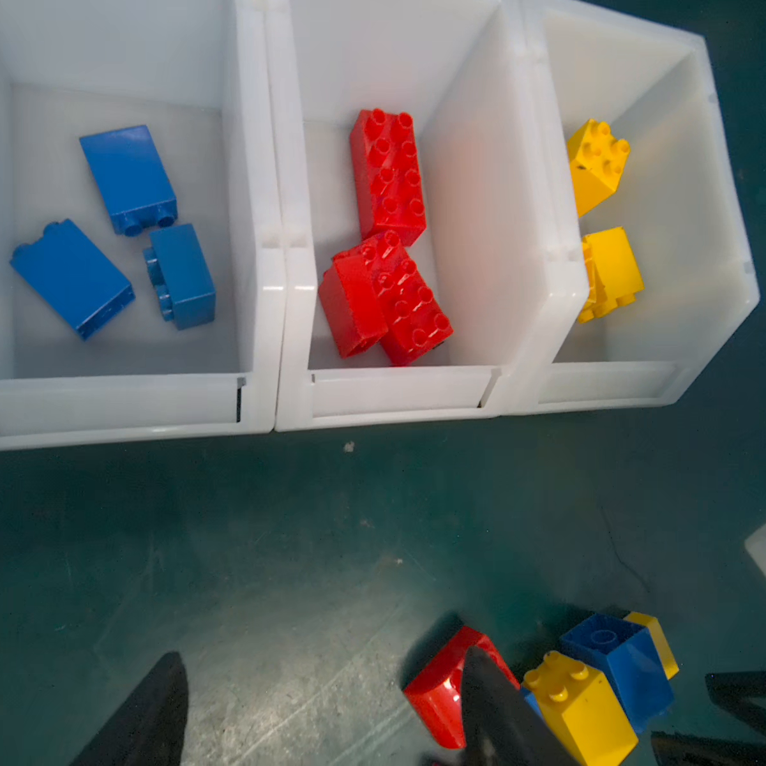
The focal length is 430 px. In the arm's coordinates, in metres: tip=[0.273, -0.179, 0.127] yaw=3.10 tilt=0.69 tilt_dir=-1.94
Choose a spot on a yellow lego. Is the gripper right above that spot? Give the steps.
Yellow lego: at (595, 152)
Going straight down, the gripper lands at: (256, 565)
Error right in the picture ≈ 0.184 m
Error up in the picture ≈ 0.212 m
Picture right, in the arm's axes = (cos(yaw), sin(yaw)) = (cos(3.10), sin(3.10)) = (-0.999, 0.042)
Picture up, in the arm's axes = (-sin(yaw), cos(yaw)) = (-0.042, -0.999)
Move = error right × picture right + error up × picture up = 0.184 × (-0.999, 0.042) + 0.212 × (-0.042, -0.999) = (-0.193, -0.204) m
New position = tip + move = (0.273, -0.179) + (-0.193, -0.204) = (0.080, -0.383) m
Distance to move = √((-0.193)² + (-0.204)²) = 0.281 m
Lined up (within 0.02 m)? 0.281 ≥ 0.02, so no
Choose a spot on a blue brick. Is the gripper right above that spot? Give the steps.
Blue brick: at (59, 264)
Going straight down, the gripper lands at: (256, 565)
Error right in the picture ≈ -0.092 m
Error up in the picture ≈ 0.125 m
Picture right, in the arm's axes = (cos(yaw), sin(yaw)) = (cos(3.10), sin(3.10)) = (-0.999, 0.042)
Picture up, in the arm's axes = (-sin(yaw), cos(yaw)) = (-0.042, -0.999)
Move = error right × picture right + error up × picture up = -0.092 × (-0.999, 0.042) + 0.125 × (-0.042, -0.999) = (0.087, -0.129) m
New position = tip + move = (0.273, -0.179) + (0.087, -0.129) = (0.360, -0.308) m
Distance to move = √(0.087² + (-0.129)²) = 0.156 m
Lined up (within 0.02 m)? 0.156 ≥ 0.02, so no
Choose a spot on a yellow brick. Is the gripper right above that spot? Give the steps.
Yellow brick: at (659, 636)
Going straight down, the gripper lands at: (256, 565)
Error right in the picture ≈ 0.228 m
Error up in the picture ≈ -0.045 m
Picture right, in the arm's axes = (cos(yaw), sin(yaw)) = (cos(3.10), sin(3.10)) = (-0.999, 0.042)
Picture up, in the arm's axes = (-sin(yaw), cos(yaw)) = (-0.042, -0.999)
Move = error right × picture right + error up × picture up = 0.228 × (-0.999, 0.042) + (-0.045) × (-0.042, -0.999) = (-0.226, 0.055) m
New position = tip + move = (0.273, -0.179) + (-0.226, 0.055) = (0.047, -0.124) m
Distance to move = √((-0.226)² + 0.055²) = 0.233 m
Lined up (within 0.02 m)? 0.233 ≥ 0.02, so no
